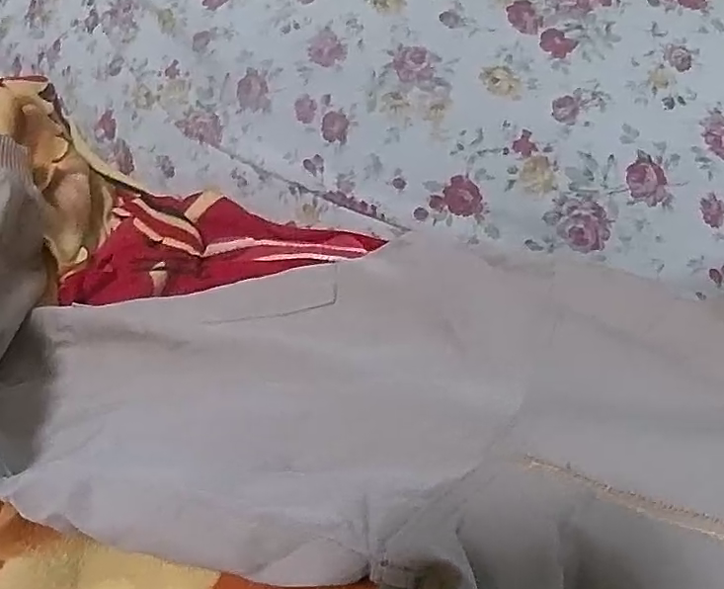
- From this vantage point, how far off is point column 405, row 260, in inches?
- 13.6 in
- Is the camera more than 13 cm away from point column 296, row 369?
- yes
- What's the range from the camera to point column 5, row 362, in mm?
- 286 mm
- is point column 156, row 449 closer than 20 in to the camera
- yes
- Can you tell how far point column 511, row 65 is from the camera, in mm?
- 395 mm
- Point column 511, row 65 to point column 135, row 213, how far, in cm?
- 28.6 cm
